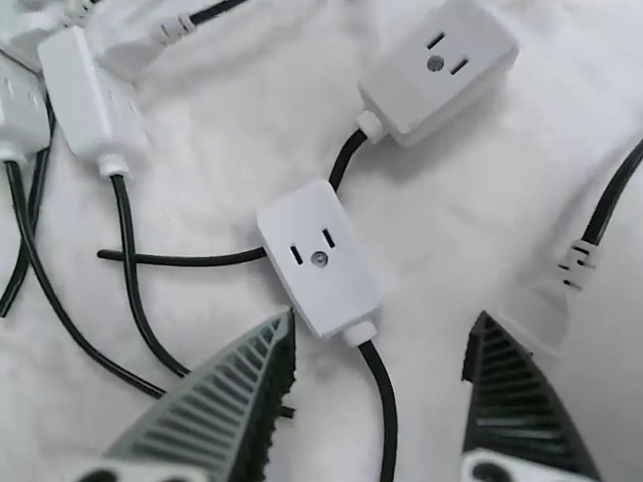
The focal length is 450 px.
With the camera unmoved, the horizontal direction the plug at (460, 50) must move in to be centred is left.
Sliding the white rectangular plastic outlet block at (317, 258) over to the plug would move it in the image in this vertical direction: up.
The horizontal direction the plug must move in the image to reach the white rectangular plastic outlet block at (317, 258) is left.
